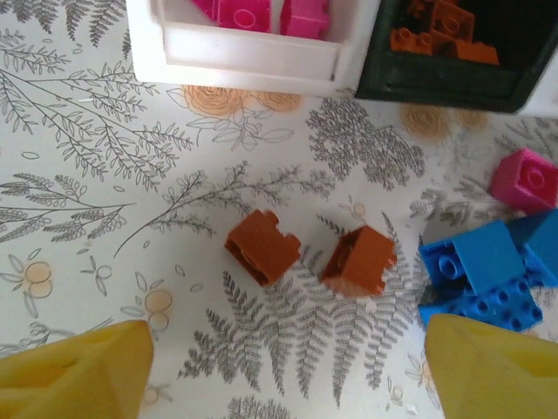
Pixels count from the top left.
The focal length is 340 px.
Question: Between the claim that the pink brick near (248,15) is further left than the blue brick near (479,259) and the claim that the blue brick near (479,259) is further left than the pink brick near (248,15), which is correct, the first claim or the second claim?
Answer: the first claim

Question: In image coordinates where x increases rightward, what sign, negative or positive, does the horizontal displacement from the pink brick near (248,15) to the blue brick near (479,259) have?
Answer: positive

